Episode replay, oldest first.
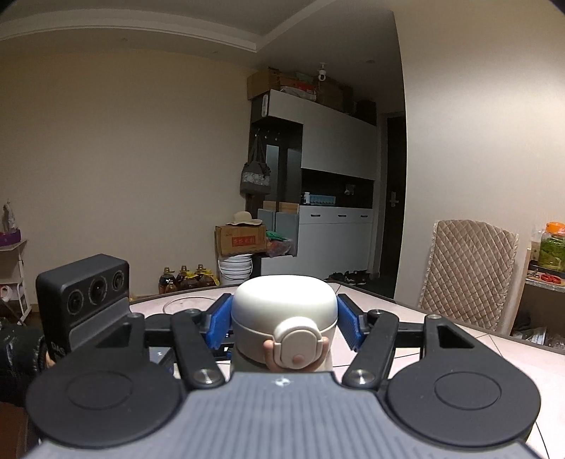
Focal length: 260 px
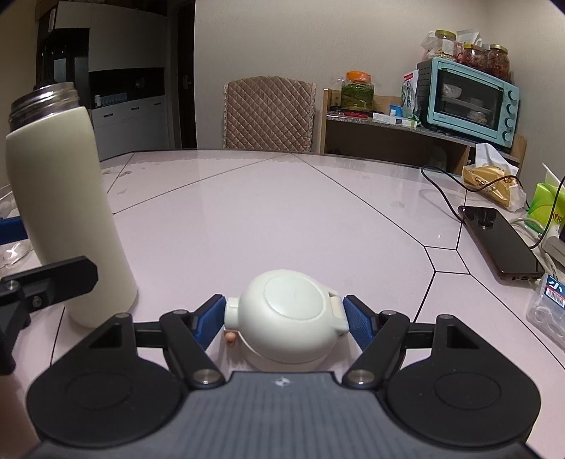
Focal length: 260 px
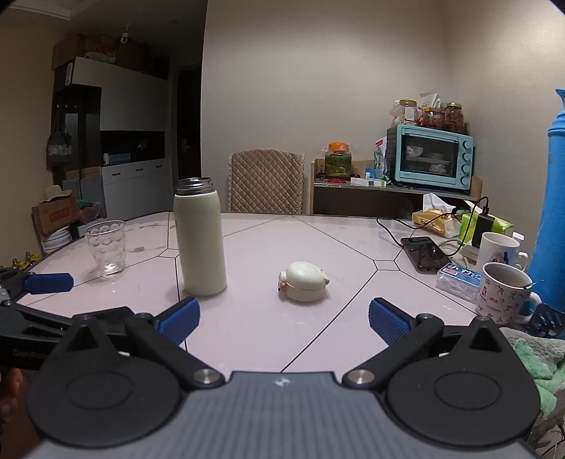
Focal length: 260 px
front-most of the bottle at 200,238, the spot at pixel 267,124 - the bottle at 200,238
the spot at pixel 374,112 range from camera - 1.36 metres
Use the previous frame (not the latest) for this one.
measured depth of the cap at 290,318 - 0.13 metres
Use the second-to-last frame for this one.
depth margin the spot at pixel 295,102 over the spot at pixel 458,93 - 0.31 metres
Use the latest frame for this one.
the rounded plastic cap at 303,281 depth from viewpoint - 0.35 metres
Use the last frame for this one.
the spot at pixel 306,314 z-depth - 0.34 metres
